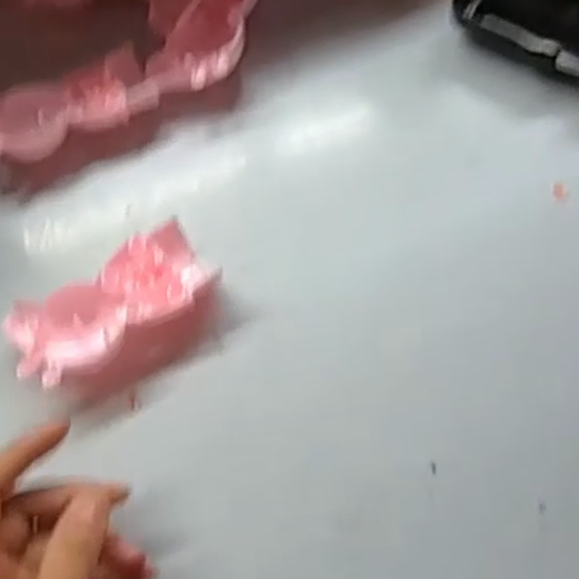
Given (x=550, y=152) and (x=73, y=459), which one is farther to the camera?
(x=550, y=152)

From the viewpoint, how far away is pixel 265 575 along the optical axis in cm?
35.1

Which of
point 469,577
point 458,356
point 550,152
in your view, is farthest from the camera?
point 550,152

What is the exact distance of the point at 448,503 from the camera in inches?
14.04

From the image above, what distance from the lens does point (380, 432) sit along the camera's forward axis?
1.215ft

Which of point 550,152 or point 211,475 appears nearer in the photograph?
point 211,475

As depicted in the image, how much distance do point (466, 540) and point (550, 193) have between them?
186 mm

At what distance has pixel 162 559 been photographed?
35.0 centimetres

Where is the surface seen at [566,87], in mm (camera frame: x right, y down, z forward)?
(157, -115, 454)

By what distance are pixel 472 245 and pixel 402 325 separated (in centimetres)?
5.8

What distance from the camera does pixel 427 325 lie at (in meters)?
0.387

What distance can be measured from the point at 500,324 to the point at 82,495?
8.18 inches

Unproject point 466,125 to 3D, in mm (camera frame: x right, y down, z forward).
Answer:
(97, -90, 438)

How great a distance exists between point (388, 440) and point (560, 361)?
9.0 centimetres

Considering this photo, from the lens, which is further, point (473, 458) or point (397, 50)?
point (397, 50)

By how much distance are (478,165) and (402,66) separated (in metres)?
0.077

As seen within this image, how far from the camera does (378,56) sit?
0.465 meters

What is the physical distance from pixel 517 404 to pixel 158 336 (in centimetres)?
17.1

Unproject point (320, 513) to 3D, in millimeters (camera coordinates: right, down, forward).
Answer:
(14, 102, 361)

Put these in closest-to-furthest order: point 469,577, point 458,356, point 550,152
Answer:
point 469,577, point 458,356, point 550,152

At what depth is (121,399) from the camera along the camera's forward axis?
1.242ft

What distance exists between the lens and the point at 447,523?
1.161 feet

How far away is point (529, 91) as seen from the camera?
0.453m
